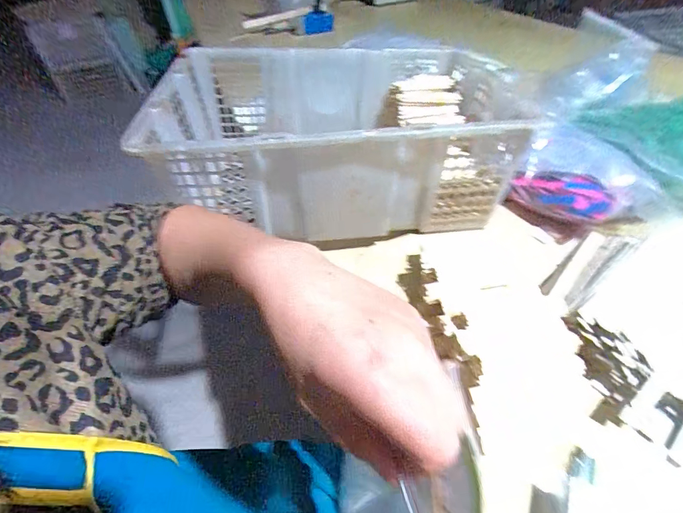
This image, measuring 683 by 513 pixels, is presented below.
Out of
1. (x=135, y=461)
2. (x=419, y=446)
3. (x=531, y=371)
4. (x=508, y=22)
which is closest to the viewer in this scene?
(x=419, y=446)

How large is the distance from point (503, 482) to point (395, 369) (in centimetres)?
23.6

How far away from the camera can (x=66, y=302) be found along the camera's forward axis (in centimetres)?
23.2

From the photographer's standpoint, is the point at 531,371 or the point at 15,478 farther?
the point at 531,371

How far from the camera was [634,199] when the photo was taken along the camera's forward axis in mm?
456

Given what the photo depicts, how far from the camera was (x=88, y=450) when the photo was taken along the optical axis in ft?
0.708

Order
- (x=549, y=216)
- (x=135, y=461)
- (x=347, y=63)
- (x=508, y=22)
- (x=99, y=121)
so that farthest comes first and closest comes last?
(x=508, y=22), (x=347, y=63), (x=549, y=216), (x=99, y=121), (x=135, y=461)

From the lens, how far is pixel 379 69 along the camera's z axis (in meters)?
0.694

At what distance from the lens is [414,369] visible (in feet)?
0.577

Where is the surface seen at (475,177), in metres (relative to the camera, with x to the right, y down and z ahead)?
(0.172, -0.102, 0.477)

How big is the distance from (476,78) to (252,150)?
0.401m

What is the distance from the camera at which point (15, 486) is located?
0.180 metres

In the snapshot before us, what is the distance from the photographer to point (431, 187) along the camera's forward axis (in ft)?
1.570

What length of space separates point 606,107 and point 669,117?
147mm

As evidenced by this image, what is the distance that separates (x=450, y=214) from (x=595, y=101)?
1.271ft

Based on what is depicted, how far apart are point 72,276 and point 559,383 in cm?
42.7

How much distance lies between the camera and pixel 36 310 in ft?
0.704

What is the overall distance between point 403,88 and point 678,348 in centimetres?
52.6

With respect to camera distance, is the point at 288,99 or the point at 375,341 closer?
the point at 375,341

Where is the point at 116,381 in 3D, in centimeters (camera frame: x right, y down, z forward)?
(-15.5, 8.6, 25.5)

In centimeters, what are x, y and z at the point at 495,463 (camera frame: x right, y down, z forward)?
(13.7, 18.3, 32.8)

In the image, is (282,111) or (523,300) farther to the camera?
(282,111)

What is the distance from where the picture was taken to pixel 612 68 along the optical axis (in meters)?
0.660
